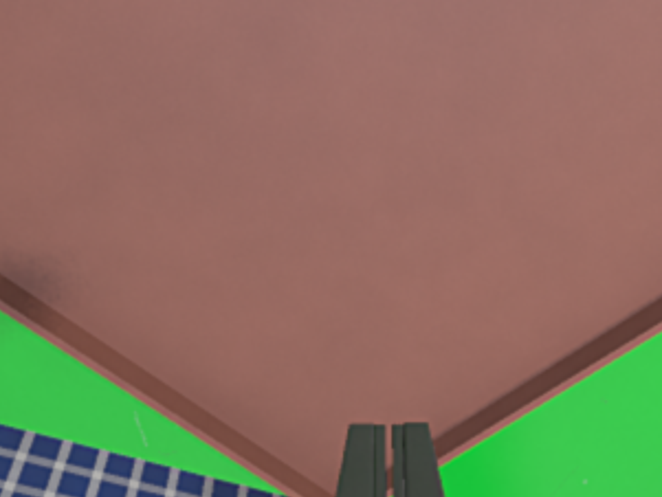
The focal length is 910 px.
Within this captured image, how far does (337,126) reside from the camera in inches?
9.12

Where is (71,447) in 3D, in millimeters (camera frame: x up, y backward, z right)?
(-163, -747, -211)

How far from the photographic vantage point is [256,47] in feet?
0.723

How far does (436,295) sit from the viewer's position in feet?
0.860

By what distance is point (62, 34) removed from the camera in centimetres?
22.0

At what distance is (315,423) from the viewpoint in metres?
0.294

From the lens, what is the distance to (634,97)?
0.736 feet

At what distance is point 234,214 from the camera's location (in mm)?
248

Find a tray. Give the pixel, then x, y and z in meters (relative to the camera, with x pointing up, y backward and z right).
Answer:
(363, 78), at (0.041, -0.224, 0.008)

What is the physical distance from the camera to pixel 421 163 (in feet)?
0.778
